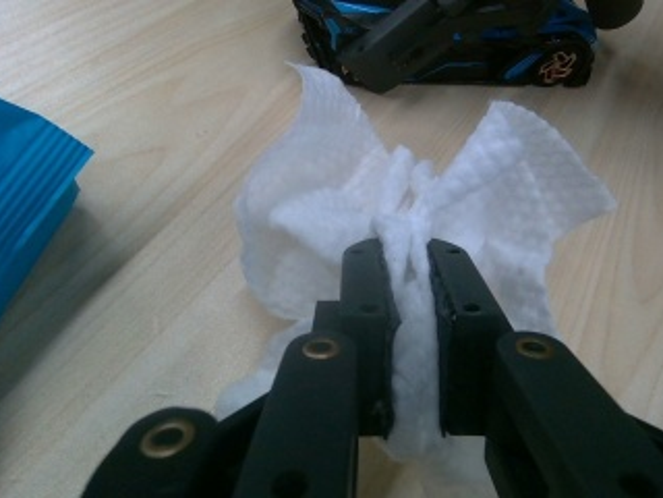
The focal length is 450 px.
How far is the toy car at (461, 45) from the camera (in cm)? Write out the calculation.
True span ≈ 12.3 cm
Opposite edges: (307, 45), (593, 45)
Span in the image = 593 − 307 = 286 px
Depth = focal length × true span ÷ span in the image = 450 × 12.3 ÷ 286 = 19.4 cm
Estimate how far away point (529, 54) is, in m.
0.193
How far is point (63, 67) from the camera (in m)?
0.170
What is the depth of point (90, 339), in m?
0.122
